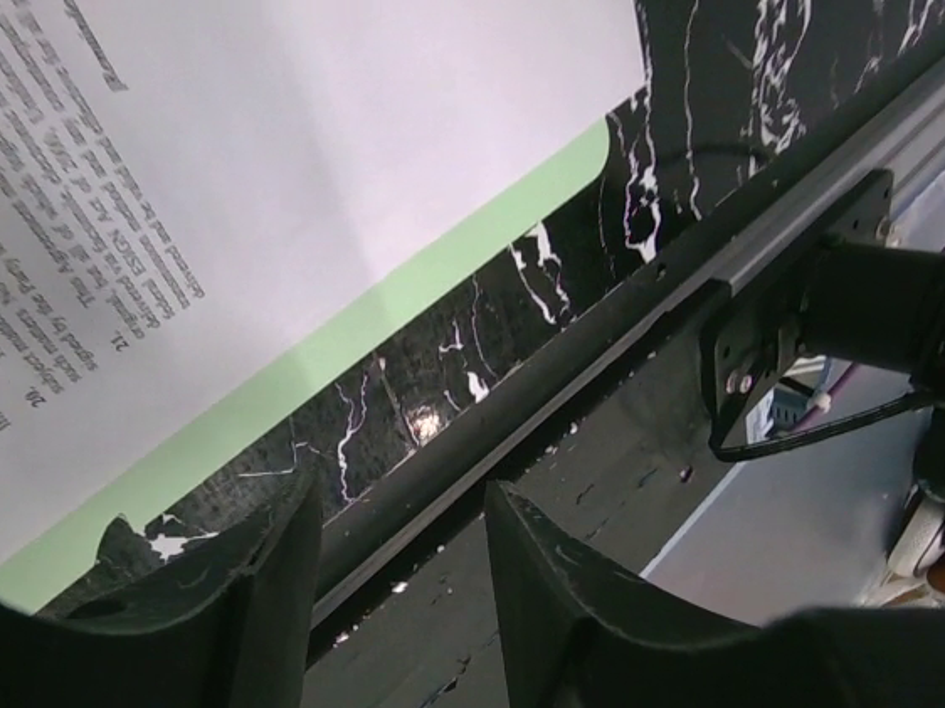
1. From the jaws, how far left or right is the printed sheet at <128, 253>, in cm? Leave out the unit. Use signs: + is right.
-6
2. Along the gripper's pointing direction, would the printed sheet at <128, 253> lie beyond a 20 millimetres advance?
Yes.
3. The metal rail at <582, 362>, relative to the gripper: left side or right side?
right
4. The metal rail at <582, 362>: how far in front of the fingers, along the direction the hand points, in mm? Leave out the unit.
111
